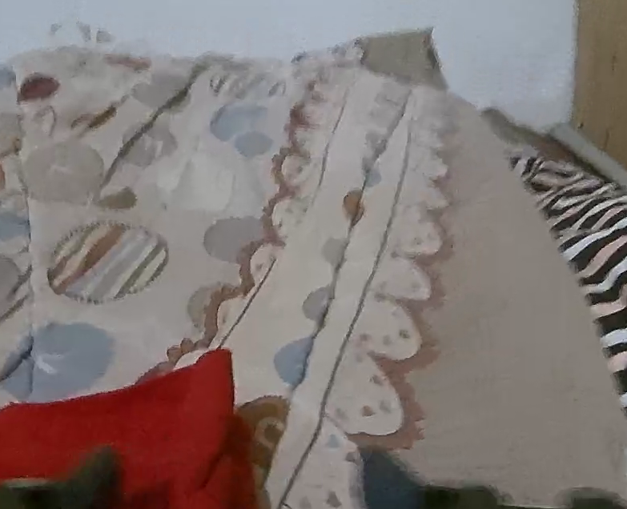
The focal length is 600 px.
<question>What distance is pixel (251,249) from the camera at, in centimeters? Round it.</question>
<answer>It's 39 cm away.</answer>
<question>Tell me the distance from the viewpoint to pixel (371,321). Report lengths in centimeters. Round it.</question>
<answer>I'd say 31 cm.</answer>
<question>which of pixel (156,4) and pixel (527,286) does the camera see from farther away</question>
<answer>My answer is pixel (156,4).</answer>
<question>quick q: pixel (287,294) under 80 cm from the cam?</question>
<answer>Yes</answer>
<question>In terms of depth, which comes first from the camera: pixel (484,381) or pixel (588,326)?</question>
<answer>It's pixel (484,381).</answer>
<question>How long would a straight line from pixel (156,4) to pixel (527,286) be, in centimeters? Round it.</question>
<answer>About 120 cm apart.</answer>
